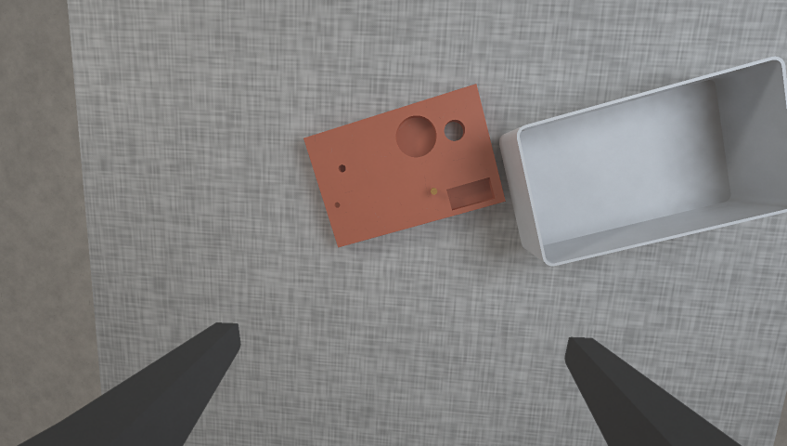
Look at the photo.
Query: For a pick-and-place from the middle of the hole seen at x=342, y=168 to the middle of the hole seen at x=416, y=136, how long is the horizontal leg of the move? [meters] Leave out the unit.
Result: 0.09
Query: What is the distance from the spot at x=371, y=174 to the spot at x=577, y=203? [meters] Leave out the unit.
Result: 0.23
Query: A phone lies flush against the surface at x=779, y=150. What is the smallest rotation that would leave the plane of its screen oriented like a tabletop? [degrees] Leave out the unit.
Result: 90
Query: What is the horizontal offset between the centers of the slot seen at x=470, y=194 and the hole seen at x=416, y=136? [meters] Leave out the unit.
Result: 0.09
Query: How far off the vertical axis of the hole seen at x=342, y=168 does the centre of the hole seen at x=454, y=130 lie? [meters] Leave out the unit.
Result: 0.13
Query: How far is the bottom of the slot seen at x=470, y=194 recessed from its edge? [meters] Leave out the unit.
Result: 0.01
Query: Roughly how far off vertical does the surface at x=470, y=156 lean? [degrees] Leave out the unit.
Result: 90
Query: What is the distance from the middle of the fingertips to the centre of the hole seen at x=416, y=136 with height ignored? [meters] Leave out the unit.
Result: 0.09
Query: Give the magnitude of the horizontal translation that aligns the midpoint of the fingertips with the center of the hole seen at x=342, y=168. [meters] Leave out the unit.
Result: 0.10
